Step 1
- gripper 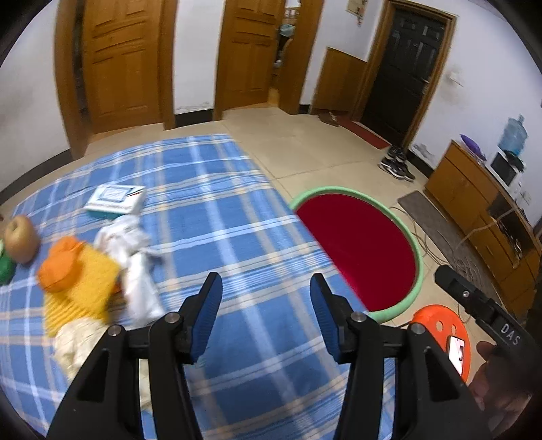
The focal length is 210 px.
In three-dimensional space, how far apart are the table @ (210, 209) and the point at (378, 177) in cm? That's roughly 160.8 cm.
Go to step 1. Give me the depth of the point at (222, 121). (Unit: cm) Depth: 172.5 cm.
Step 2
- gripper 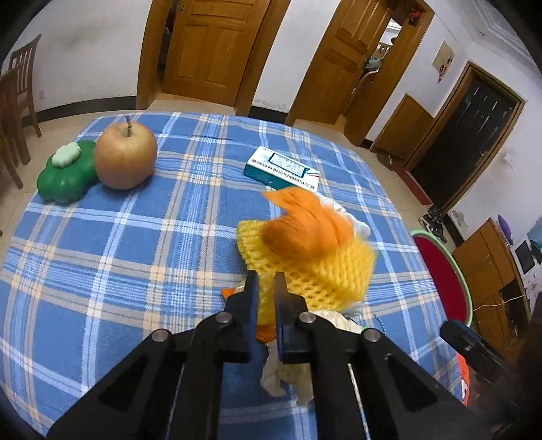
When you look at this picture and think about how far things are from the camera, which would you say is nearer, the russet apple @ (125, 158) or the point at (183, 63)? I'd say the russet apple @ (125, 158).
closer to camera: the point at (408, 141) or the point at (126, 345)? The point at (126, 345) is closest.
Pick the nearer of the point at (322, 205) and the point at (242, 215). Going with the point at (322, 205).
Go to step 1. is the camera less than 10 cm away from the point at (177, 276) no
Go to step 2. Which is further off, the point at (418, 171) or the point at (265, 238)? The point at (418, 171), it's more distant.
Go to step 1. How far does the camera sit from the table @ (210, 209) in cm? Approximately 26.2 cm.
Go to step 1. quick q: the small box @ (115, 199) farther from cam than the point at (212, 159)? no
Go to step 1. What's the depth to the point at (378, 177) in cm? Somewhere near 149.7 cm.
